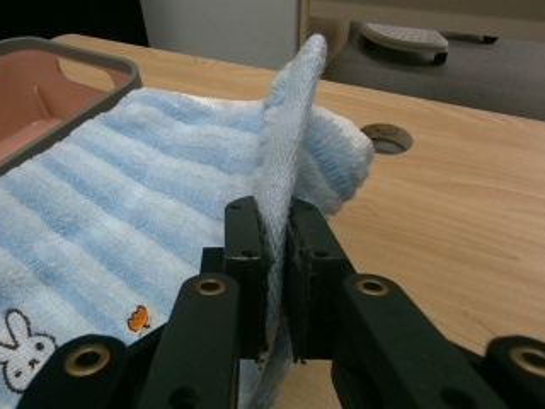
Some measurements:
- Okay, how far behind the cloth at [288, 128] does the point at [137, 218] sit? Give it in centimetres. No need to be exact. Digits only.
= 4
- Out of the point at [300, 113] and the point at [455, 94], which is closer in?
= point at [300, 113]
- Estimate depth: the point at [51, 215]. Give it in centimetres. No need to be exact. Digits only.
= 14
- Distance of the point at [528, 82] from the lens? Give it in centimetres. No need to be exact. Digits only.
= 154
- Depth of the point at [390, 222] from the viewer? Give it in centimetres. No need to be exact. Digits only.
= 28
